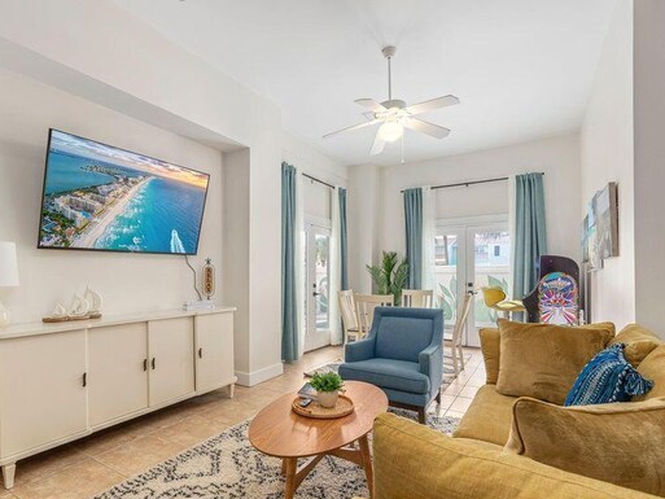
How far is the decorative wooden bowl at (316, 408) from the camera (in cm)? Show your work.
Edge pixels: (291, 409), (353, 405)
Actual size: about 34.3 cm
Apparent size = sqrt((353 - 291)^2 + (409 - 405)^2) = 62 px
Focal length: about 390 px
Depth = focal length * actual size / apparent size = 390 * 34.3 / 62 = 215.8 cm
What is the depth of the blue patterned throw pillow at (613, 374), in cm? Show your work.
Edge pixels: (571, 386), (652, 386)
Actual size: about 30.1 cm
Apparent size = 652 - 571 = 81 px
Depth = focal length * actual size / apparent size = 390 * 30.1 / 81 = 144.9 cm
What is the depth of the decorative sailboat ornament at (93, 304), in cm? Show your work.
Edge pixels: (89, 285), (89, 318)
Actual size: about 25.6 cm
Apparent size = 318 - 285 = 33 px
Depth = focal length * actual size / apparent size = 390 * 25.6 / 33 = 302.5 cm
